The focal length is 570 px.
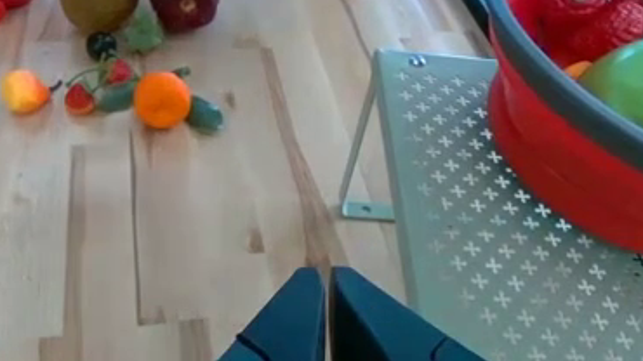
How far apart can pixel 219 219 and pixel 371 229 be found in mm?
109

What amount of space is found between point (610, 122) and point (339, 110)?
0.312 metres

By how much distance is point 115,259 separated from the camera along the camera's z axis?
1.186 ft

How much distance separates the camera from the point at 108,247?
366mm

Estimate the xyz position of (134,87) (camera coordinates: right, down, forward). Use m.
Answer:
(-0.143, -0.071, 0.427)

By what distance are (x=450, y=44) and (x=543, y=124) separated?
37.3cm

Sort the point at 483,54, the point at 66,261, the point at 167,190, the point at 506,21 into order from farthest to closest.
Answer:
the point at 483,54 → the point at 167,190 → the point at 66,261 → the point at 506,21

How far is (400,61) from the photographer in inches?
12.80

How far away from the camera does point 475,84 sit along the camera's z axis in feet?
1.053

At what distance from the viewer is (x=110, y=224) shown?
1.238 feet

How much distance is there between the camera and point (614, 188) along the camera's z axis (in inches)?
8.49

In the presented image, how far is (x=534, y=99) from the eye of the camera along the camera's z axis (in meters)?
0.220

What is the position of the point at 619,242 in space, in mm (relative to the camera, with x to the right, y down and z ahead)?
(123, 26, 242)

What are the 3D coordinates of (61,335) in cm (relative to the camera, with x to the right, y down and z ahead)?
(-15.5, 9.3, 32.3)

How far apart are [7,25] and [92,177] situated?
20.0 centimetres

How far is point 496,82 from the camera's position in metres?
0.288

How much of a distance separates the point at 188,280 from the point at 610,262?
240mm

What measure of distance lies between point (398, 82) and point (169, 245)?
0.185m

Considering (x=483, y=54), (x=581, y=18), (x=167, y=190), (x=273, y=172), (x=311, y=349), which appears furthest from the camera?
(x=483, y=54)

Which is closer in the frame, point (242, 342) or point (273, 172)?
point (242, 342)

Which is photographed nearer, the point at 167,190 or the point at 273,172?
the point at 167,190

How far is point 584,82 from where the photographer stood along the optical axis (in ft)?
0.792

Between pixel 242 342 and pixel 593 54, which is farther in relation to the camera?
pixel 593 54
